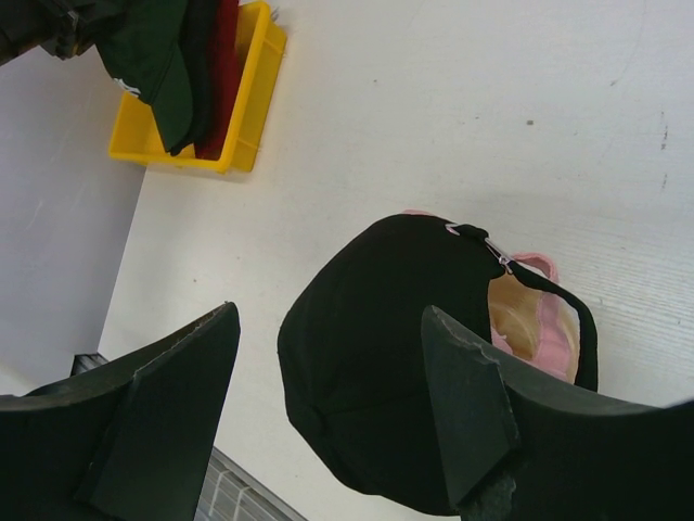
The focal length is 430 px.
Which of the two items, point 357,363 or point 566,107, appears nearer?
point 357,363

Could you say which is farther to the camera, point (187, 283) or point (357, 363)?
point (187, 283)

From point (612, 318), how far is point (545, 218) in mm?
104

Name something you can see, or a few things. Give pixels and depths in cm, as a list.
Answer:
- yellow tray (255, 98): 61.4 cm
- black hat (380, 358): 19.8 cm

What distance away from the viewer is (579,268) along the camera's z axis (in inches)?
14.54

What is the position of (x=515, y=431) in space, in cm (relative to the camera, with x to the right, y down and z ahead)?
(2.7, 2.6, 6.8)

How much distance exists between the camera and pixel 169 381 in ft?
0.302

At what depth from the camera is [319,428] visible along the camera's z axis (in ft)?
0.716

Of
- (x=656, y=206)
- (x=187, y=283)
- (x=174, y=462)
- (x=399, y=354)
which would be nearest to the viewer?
(x=174, y=462)

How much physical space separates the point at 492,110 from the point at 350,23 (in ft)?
0.858

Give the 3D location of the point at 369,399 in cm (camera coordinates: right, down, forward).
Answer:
(1.0, 6.2, 19.8)

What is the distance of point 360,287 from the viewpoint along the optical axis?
21.4cm

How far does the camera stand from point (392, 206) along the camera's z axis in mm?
491

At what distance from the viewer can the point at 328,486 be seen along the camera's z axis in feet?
1.586

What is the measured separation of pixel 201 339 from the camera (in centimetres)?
11.1

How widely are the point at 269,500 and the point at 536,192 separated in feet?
1.559

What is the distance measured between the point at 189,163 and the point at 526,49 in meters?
0.479

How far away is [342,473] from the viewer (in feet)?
0.746
